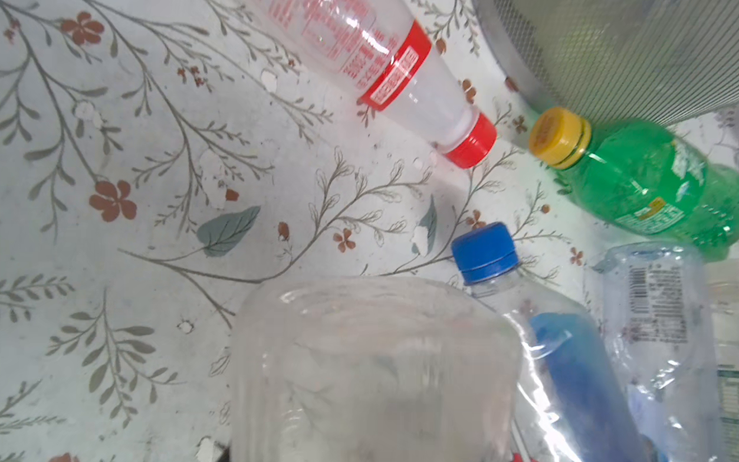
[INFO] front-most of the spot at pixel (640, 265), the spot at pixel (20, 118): spot at pixel (20, 118)
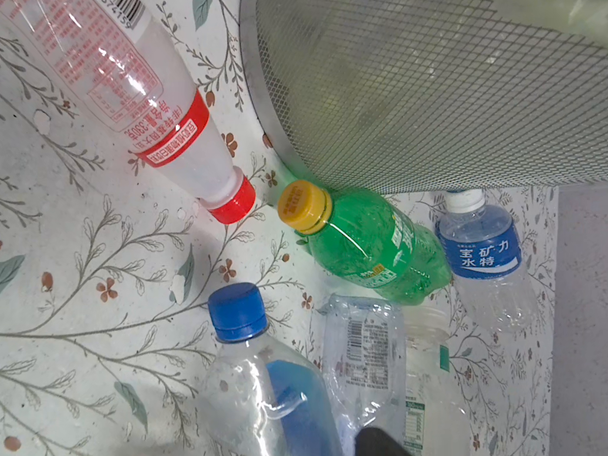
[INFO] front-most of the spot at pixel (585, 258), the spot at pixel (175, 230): spot at pixel (175, 230)
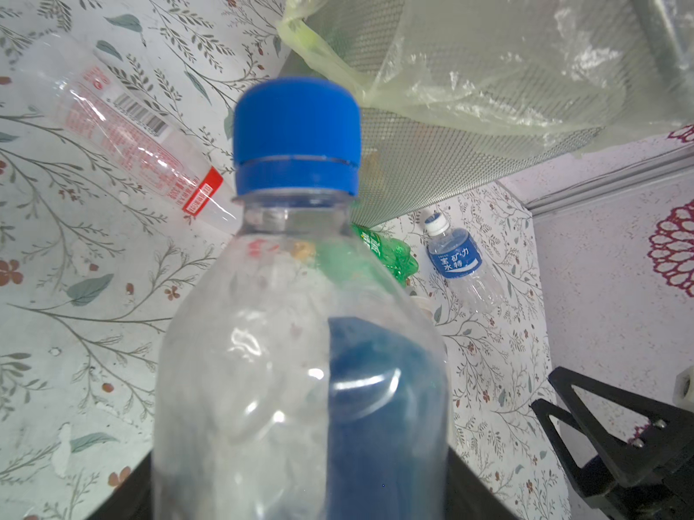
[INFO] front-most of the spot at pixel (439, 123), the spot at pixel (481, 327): spot at pixel (439, 123)
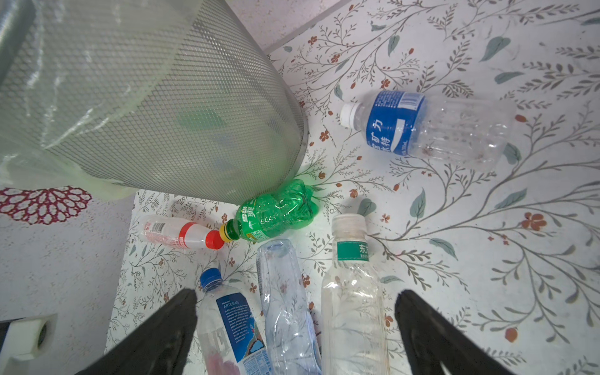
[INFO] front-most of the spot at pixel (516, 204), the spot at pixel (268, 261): spot at pixel (516, 204)
